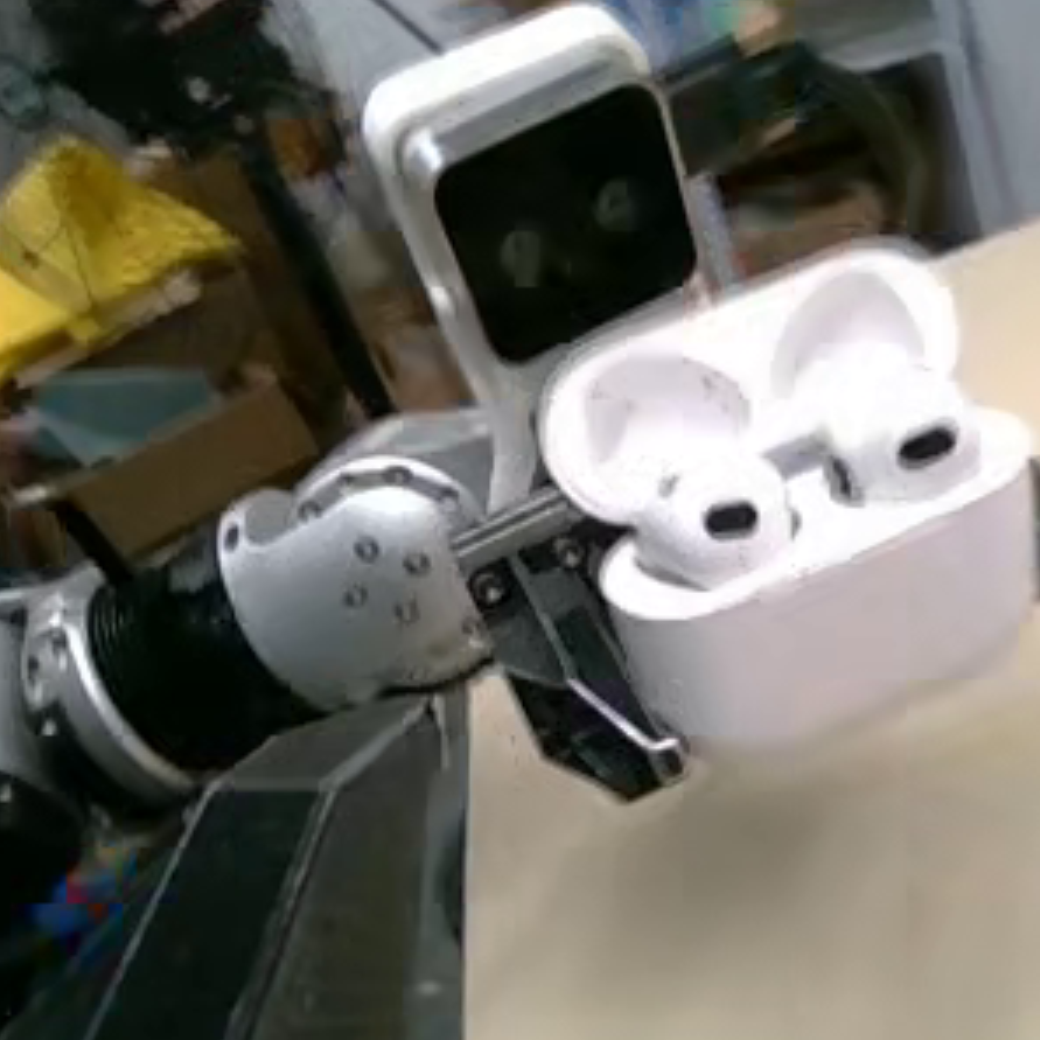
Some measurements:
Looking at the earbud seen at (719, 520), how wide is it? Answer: ~0.9 inches
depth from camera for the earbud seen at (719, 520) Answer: ~8.0 inches
